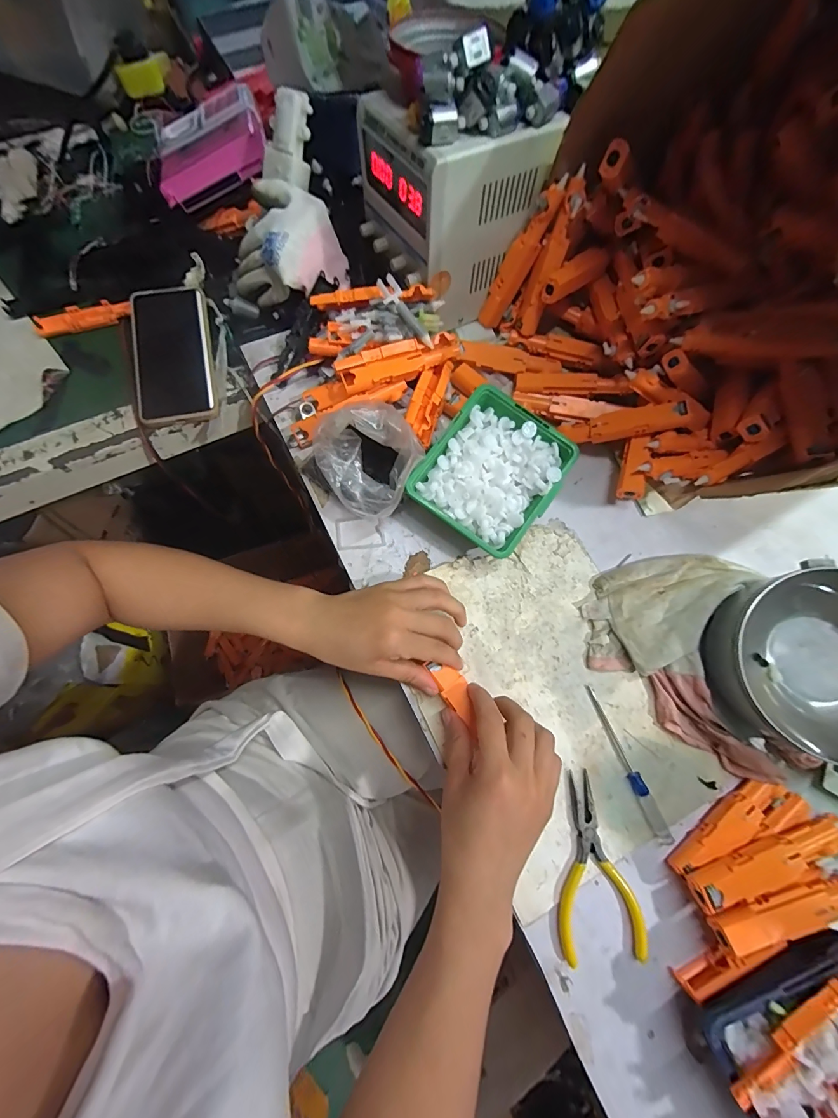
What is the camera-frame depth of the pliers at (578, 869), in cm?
31.3
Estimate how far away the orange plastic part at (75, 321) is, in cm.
46.4
